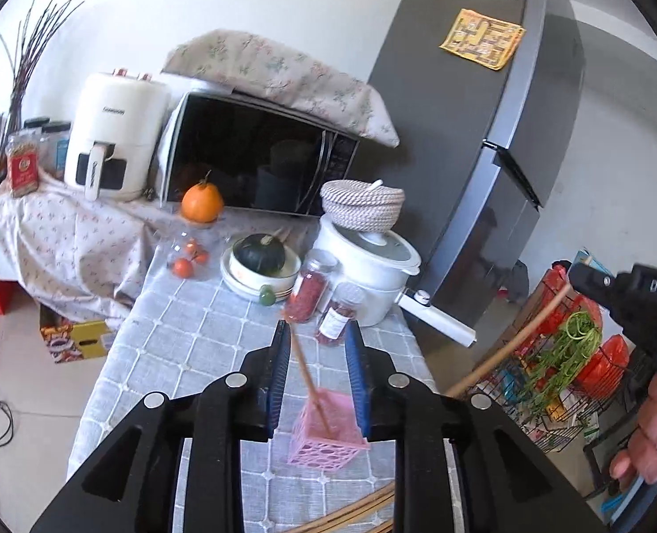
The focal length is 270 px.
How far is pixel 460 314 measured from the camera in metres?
1.02

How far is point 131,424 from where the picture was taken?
0.05 metres

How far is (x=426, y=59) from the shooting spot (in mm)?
652

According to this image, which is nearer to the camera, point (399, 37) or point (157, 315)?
point (157, 315)

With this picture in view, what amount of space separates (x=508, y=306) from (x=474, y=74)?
2227 millimetres

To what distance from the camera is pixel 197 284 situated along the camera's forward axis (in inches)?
20.15

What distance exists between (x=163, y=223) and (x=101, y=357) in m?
0.43

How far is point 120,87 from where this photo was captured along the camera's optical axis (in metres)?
0.34

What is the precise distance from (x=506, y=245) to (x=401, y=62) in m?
0.78

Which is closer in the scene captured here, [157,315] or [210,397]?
[210,397]

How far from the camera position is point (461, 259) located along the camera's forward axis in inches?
26.73

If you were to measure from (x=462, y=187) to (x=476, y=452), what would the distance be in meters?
0.70

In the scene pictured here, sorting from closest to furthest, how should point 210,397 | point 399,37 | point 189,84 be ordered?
point 210,397
point 189,84
point 399,37

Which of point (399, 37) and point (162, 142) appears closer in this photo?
point (162, 142)

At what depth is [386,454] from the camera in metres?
0.34

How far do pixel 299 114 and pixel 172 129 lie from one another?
0.28 m

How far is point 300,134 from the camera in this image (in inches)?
22.77

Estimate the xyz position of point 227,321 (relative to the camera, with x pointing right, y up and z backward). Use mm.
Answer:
(-183, -101, -464)

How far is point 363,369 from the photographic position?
3.26 inches

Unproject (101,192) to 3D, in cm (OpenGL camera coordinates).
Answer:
(-50.4, 16.2, -43.2)

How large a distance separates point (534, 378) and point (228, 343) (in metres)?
0.59

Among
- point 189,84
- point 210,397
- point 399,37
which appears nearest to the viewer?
point 210,397

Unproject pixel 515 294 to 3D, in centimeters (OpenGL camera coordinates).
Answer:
(182.0, -27.9, -219.5)
